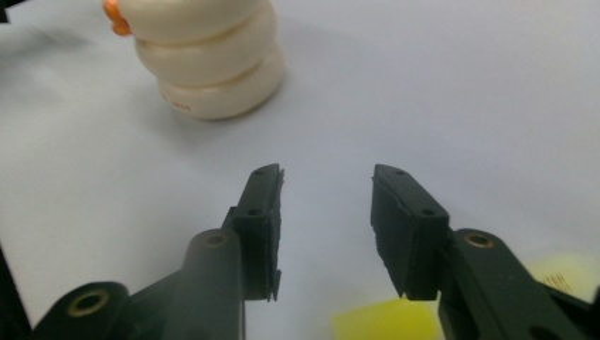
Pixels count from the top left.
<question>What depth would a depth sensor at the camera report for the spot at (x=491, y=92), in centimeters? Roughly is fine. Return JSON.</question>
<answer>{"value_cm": 22}</answer>
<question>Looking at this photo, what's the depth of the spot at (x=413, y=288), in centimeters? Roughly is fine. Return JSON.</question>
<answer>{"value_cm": 8}</answer>
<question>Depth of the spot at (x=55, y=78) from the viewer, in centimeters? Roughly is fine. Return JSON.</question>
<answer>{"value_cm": 31}</answer>
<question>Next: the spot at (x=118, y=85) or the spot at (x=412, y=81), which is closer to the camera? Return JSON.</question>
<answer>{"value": "spot at (x=412, y=81)"}</answer>
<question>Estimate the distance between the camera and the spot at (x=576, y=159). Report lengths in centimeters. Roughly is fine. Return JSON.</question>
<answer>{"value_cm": 18}</answer>
